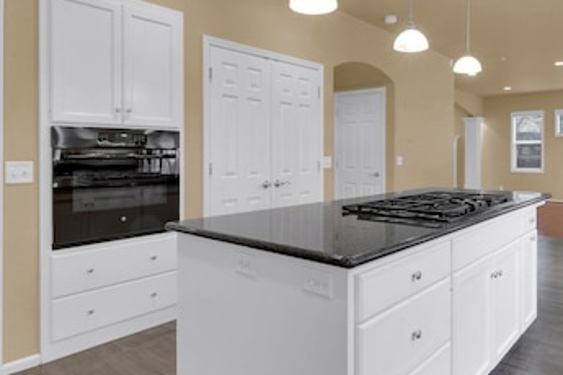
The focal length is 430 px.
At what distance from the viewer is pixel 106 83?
302 centimetres

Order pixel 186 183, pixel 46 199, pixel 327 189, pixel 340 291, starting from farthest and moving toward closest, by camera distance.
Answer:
pixel 327 189, pixel 186 183, pixel 46 199, pixel 340 291

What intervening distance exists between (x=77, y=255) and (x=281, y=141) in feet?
5.94

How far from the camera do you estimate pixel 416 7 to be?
433 centimetres

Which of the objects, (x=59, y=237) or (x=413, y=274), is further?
(x=59, y=237)

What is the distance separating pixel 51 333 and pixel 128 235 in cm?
66

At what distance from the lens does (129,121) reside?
3.14 meters

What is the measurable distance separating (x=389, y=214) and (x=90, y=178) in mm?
1958

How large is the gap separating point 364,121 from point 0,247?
4.00 meters

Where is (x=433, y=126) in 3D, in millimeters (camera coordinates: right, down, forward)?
(2195, -880, 5885)

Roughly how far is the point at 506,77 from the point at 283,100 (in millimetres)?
5998

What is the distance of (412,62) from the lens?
17.9ft

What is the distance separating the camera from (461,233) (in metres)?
1.81

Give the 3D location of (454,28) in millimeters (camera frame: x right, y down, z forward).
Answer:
(2159, -1990, 4952)

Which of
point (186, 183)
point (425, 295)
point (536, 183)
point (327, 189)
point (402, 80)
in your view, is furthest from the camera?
point (536, 183)

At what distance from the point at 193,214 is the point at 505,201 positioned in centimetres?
227

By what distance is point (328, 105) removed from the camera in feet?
14.6

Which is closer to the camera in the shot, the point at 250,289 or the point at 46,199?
the point at 250,289

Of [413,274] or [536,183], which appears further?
[536,183]

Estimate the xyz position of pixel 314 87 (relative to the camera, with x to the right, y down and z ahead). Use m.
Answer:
(0.35, -1.01, 4.29)

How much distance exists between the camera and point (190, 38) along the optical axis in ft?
11.2

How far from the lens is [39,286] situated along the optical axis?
292 centimetres

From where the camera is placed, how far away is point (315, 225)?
183 centimetres
